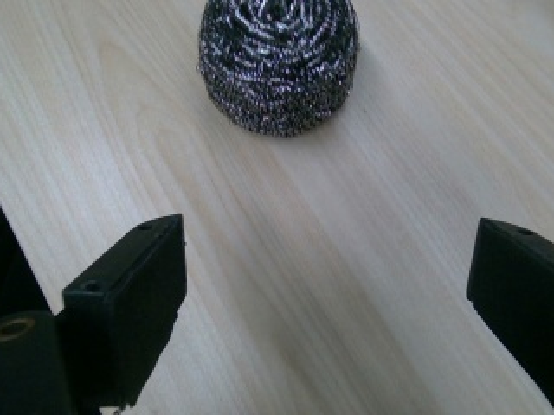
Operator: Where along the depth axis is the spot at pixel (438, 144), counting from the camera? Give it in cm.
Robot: 16cm.
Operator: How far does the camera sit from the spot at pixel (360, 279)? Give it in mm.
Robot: 147mm.
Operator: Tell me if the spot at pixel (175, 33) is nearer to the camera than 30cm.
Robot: Yep.
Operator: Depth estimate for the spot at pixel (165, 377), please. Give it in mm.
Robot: 142mm.
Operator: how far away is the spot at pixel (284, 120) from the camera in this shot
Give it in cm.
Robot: 14cm.
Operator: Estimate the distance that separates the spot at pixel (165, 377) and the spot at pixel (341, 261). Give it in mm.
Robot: 80mm.
